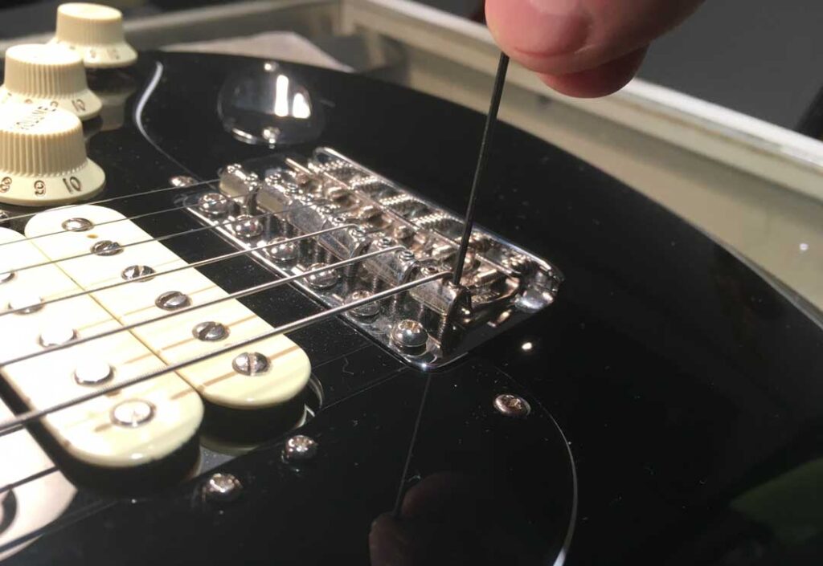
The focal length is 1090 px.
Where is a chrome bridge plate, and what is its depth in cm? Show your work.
Location: (373, 230)
Endpoints: (202, 193), (527, 315)
Apparent size = √((527 - 202)² + (315 - 193)²) = 347 px
Actual size ≈ 7.2 cm
Depth = focal length · actual size / apparent size = 1090 · 7.2 / 347 = 22.6 cm
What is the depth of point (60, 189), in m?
0.221
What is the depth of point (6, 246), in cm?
20.0
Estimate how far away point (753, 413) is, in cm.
20.1
